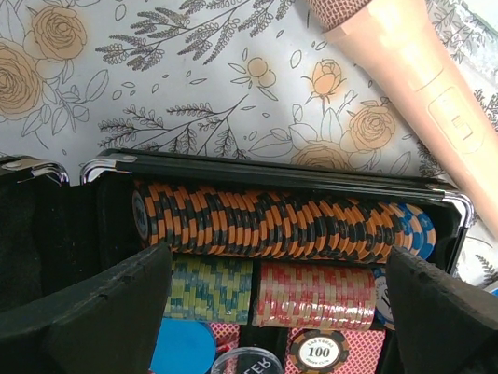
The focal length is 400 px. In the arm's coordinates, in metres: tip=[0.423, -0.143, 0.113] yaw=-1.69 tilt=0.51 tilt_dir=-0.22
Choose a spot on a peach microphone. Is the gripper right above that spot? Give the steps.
Peach microphone: pixel (366, 5)
Where the gripper would land: (269, 190)
Gap right in the image: about 0.040 m
Gap up in the image: about 0.088 m
Image right, in the arm's axes = (cos(yaw), sin(yaw)) = (cos(-1.69), sin(-1.69)) = (-0.119, -0.993)
Image up, in the arm's axes = (-sin(yaw), cos(yaw)) = (0.993, -0.119)
Move = gap right * image right + gap up * image up = 0.040 * (-0.119, -0.993) + 0.088 * (0.993, -0.119) = (0.083, -0.050) m
New position = tip + move = (0.423, -0.143) + (0.083, -0.050) = (0.506, -0.193) m
Distance to move = sqrt(0.083^2 + (-0.050)^2) = 0.097 m
Lined up (within 0.02 m)? 0.097 >= 0.02, so no
